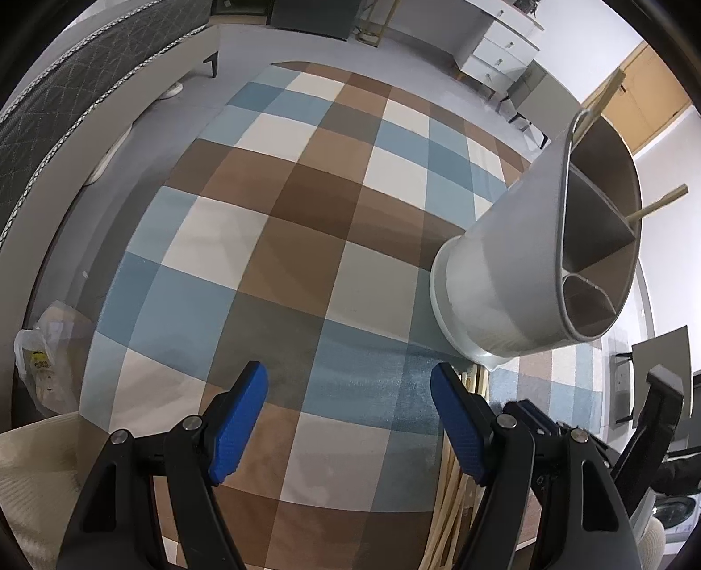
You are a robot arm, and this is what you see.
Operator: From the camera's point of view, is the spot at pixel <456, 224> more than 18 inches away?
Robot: nope
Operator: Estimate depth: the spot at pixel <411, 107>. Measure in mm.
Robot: 322 millimeters
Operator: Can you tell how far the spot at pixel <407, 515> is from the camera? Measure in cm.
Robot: 14.5 centimeters
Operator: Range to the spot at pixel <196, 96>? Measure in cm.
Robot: 67.6 centimeters
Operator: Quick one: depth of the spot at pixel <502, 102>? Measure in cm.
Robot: 144.8 centimeters
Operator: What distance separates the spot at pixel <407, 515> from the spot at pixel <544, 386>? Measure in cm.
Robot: 19.1 centimeters
